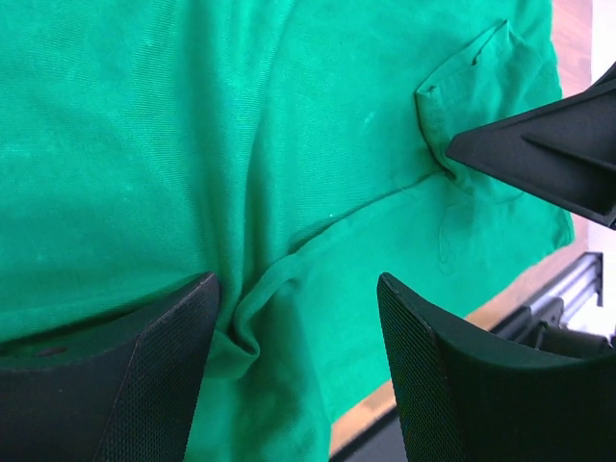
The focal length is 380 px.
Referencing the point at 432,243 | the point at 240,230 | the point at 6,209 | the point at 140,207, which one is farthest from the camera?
the point at 432,243

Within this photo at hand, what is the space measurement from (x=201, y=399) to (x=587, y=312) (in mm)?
650

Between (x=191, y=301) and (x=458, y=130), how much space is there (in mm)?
216

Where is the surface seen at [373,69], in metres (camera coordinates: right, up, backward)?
(0.035, 0.093, -0.209)

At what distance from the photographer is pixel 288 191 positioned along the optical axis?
0.568 ft

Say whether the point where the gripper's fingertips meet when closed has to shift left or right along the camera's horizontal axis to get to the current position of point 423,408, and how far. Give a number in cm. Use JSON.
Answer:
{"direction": "right", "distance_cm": 3.4}

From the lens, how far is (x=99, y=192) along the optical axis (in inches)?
4.73

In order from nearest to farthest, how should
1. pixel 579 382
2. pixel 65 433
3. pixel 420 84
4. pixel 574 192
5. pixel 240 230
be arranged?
pixel 579 382 < pixel 65 433 < pixel 240 230 < pixel 574 192 < pixel 420 84

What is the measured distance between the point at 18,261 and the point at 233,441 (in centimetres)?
10.6

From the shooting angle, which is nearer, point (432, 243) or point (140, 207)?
point (140, 207)

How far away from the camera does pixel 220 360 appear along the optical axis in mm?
149

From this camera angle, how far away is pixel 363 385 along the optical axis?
21.3cm

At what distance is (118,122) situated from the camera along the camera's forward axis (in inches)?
4.85

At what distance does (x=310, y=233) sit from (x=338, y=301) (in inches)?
1.64

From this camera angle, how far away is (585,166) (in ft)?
0.572

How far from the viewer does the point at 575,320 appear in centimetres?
53.3

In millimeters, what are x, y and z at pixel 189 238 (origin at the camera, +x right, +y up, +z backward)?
(-46, -1, -142)

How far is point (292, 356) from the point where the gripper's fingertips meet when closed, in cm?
3.9

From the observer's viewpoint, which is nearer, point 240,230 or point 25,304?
point 25,304

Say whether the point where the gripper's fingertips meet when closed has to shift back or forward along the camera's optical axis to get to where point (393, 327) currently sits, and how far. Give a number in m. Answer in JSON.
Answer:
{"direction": "back", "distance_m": 0.025}

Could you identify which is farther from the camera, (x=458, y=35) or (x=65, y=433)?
(x=458, y=35)

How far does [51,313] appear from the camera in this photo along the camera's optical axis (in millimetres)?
112

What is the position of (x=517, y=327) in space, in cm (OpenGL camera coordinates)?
(20.9, -9.3, -37.8)

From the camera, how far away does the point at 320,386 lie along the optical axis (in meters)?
0.189

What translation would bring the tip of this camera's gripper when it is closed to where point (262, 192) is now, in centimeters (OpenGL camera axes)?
(-1.4, 3.7, -1.1)

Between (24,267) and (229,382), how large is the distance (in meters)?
0.085

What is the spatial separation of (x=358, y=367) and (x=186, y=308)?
125mm
